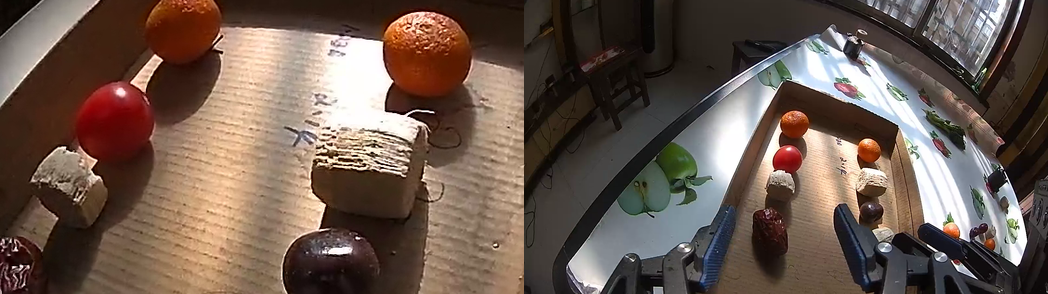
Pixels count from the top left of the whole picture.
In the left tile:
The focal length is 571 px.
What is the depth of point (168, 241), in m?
0.20
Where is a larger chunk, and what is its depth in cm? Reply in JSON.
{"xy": [368, 164], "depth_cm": 16.2}
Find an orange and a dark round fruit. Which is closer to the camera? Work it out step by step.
Orange: pixel (426, 55), depth ≈ 19.3 cm
Dark round fruit: pixel (331, 271), depth ≈ 15.3 cm
Comparison: 15.3 < 19.3
Closer to the camera: dark round fruit
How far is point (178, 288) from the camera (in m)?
0.18
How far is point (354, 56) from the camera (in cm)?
23.2
